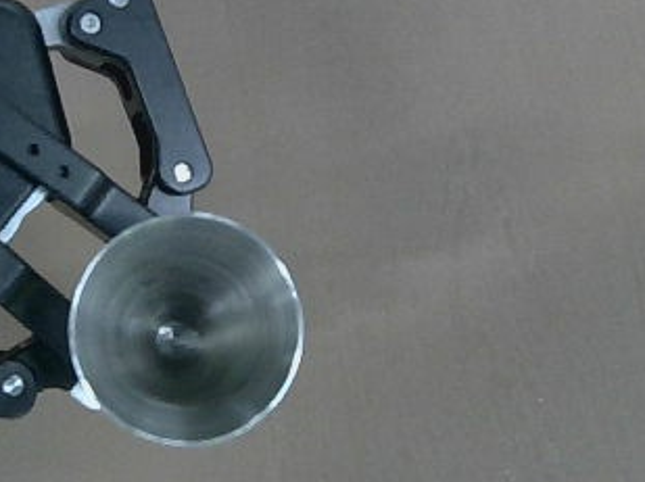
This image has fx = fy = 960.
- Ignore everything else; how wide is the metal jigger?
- About 4.8cm
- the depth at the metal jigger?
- About 22.8cm
